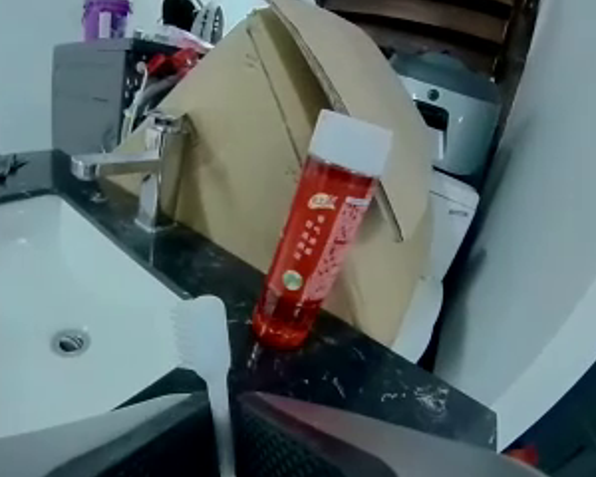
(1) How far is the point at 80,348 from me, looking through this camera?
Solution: By my estimate, the point at 80,348 is 32.4 cm from the camera.
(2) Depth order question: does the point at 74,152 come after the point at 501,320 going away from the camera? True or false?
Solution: True.
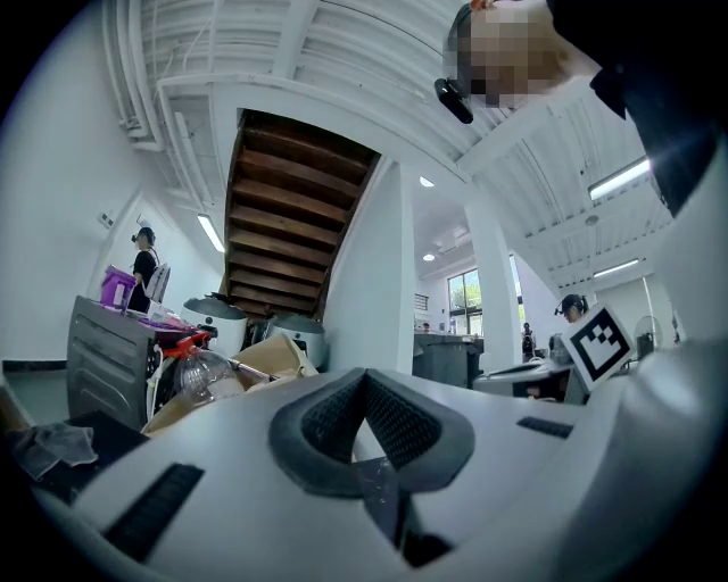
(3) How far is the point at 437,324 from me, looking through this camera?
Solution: By my estimate, the point at 437,324 is 563.3 cm from the camera.
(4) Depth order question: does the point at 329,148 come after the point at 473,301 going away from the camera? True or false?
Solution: False.
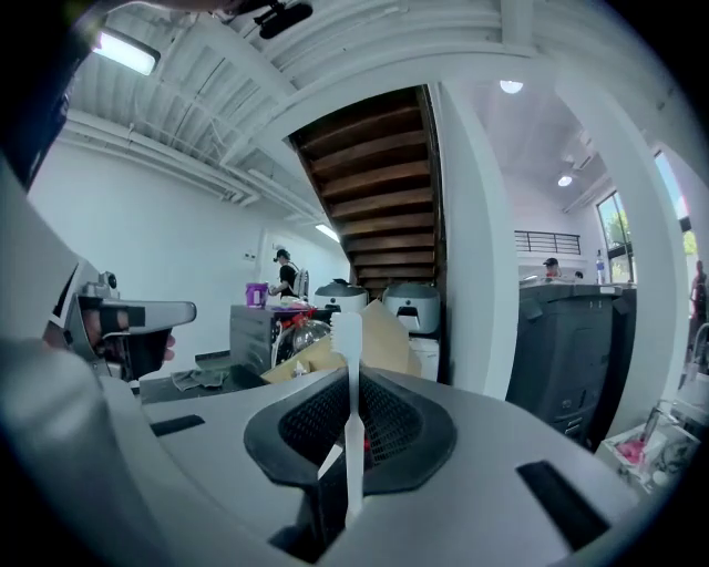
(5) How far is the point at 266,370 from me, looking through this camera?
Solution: By my estimate, the point at 266,370 is 80.0 cm from the camera.
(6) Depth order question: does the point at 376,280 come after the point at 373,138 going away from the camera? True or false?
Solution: True.
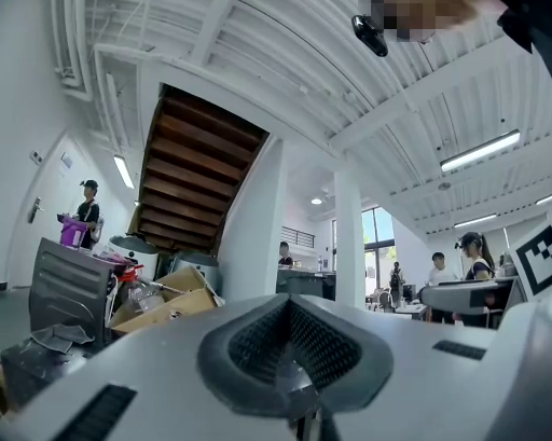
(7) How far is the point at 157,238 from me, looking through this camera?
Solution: By my estimate, the point at 157,238 is 232.8 cm from the camera.
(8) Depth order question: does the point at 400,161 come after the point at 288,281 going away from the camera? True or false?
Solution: True.
